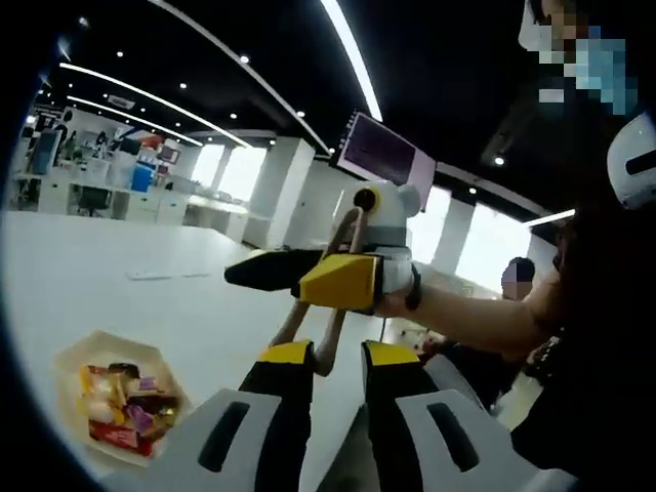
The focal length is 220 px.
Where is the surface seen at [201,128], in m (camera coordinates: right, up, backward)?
(-3.907, 3.454, -4.628)

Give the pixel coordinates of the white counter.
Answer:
[112,256]

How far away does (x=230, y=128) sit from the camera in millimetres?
4724

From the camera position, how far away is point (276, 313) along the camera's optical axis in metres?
0.563

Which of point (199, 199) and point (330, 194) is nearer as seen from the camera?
point (199, 199)

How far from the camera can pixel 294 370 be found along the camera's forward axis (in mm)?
78

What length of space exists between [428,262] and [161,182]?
5.737 m

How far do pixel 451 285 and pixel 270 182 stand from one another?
4.631 metres

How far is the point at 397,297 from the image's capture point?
0.225 metres

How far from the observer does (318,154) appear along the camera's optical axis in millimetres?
5313

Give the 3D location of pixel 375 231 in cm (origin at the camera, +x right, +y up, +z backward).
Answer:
(3.4, 1.5, -18.6)

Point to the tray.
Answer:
(77, 361)

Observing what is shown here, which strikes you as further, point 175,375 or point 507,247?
point 507,247

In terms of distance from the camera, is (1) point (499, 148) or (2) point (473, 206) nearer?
(1) point (499, 148)

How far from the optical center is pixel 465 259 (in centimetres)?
428.3

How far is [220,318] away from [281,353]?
42.7cm

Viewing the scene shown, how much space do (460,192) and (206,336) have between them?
17.415 feet

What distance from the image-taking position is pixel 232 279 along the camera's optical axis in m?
0.105

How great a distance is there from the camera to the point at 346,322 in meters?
0.668
